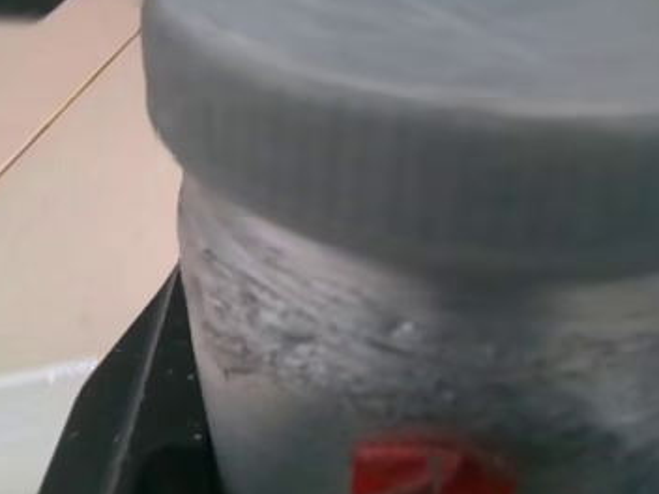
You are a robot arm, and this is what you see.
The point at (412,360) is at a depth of 2.3 inches.
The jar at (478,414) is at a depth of 2.4 inches.
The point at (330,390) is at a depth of 2.4 inches.
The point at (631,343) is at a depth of 2.3 inches.
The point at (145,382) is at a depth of 2.6 inches.
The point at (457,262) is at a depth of 2.1 inches.
